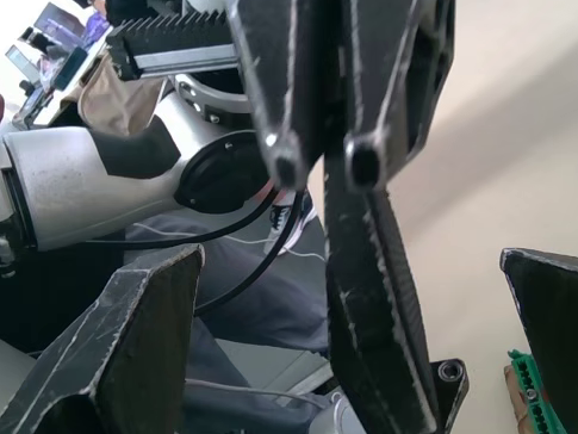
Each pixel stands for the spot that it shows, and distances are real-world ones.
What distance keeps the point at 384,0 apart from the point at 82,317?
6.4cm

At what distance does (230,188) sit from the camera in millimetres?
281

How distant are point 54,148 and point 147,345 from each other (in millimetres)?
222

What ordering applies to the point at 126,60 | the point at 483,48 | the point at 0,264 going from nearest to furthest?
the point at 126,60 → the point at 0,264 → the point at 483,48

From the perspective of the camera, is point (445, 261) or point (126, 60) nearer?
point (126, 60)

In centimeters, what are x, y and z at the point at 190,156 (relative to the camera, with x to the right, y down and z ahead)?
(-5.4, -3.3, 26.3)

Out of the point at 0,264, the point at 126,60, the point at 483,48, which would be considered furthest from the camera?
the point at 483,48

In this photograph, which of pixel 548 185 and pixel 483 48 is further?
pixel 483 48

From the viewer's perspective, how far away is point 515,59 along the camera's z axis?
0.33 meters

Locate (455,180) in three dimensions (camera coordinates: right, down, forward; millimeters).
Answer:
(117, -26, 321)

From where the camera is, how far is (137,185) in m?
0.27

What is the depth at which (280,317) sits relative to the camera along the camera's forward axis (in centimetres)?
95.4

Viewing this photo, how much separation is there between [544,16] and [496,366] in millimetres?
260

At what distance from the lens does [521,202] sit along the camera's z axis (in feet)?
0.91

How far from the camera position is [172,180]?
0.889 feet

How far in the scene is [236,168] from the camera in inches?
10.69

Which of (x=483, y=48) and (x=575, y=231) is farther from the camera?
(x=483, y=48)

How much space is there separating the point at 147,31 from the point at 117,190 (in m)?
0.16

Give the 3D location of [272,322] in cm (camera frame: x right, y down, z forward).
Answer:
(-3.2, 20.9, 94.5)

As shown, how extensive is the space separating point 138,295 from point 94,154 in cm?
21.4

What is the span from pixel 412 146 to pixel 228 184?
211 millimetres

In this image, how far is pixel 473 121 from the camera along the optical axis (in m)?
0.33

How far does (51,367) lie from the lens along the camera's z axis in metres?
0.07
